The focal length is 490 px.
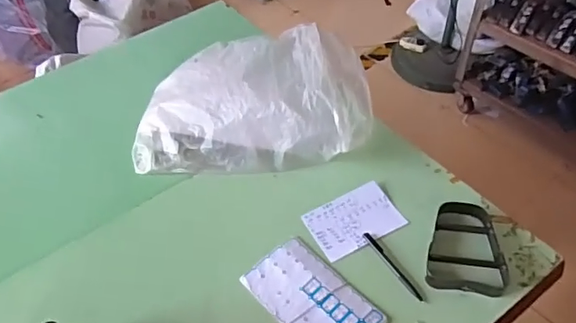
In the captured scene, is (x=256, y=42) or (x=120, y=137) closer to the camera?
(x=256, y=42)

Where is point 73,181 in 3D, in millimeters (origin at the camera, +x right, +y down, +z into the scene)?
(-573, 54, 1297)

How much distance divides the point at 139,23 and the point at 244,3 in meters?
0.716

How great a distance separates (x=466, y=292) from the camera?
75.8 cm

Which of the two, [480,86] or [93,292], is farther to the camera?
[480,86]

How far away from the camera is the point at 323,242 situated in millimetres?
839

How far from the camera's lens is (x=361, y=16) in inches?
98.26

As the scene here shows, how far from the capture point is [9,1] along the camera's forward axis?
2.072m

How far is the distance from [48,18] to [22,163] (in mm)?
1198

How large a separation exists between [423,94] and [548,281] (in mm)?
1395

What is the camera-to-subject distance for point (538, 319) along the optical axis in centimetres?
144.5

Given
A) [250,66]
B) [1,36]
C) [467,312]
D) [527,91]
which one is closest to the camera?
[467,312]

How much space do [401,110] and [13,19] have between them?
5.746 ft

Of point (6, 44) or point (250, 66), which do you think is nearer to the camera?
point (250, 66)

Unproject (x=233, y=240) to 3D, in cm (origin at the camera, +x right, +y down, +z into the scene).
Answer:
(-11.0, 15.8, 98.8)

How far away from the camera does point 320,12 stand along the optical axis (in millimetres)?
2541

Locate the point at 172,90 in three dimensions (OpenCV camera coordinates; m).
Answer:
(-0.230, -0.142, 0.965)

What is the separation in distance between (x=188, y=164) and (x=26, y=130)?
515mm

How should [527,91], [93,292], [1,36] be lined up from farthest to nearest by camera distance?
1. [1,36]
2. [527,91]
3. [93,292]

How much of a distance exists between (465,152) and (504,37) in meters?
0.529

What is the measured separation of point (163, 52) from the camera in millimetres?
1309

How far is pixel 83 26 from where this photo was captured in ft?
6.953

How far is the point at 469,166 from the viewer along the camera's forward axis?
2073mm
